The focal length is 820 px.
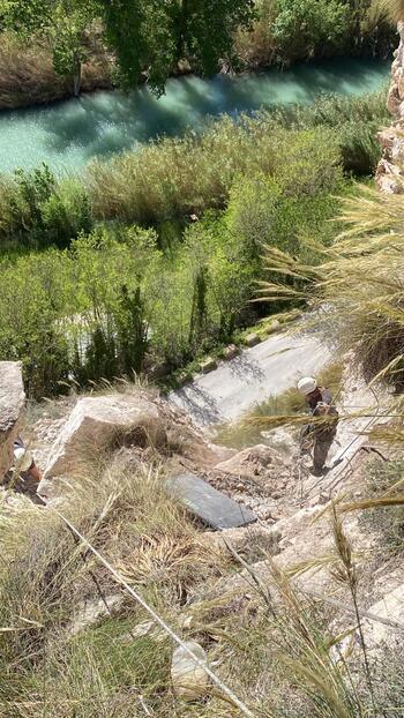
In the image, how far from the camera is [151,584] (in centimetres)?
373

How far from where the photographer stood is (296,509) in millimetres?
5844

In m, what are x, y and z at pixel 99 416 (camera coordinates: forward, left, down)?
(6.61, 0.82, 0.46)

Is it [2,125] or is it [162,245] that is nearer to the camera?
[162,245]

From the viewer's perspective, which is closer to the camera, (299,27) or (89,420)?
(89,420)

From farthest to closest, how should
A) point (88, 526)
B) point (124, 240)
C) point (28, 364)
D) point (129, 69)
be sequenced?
point (129, 69), point (124, 240), point (28, 364), point (88, 526)

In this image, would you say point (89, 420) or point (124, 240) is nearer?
point (89, 420)

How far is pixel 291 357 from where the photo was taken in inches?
367

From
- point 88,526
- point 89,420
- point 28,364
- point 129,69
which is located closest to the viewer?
point 88,526

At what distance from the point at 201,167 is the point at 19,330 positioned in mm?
5045

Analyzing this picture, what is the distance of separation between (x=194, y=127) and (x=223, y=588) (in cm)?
1307

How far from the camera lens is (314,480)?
635cm

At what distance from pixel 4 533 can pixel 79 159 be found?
39.1 feet

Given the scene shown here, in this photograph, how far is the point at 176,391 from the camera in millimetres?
9219

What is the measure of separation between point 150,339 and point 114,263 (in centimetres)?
96

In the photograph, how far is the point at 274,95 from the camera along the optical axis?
16828 mm

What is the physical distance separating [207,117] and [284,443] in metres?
9.52

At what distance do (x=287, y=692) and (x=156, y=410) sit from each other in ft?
16.1

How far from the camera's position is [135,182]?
41.2 feet

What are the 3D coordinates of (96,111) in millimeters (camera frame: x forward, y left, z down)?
(16375, 2109, -4944)

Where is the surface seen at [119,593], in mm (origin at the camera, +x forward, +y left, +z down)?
(3705, 373, 1061)

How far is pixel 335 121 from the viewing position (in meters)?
13.8

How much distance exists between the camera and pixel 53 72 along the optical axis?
16.5 metres
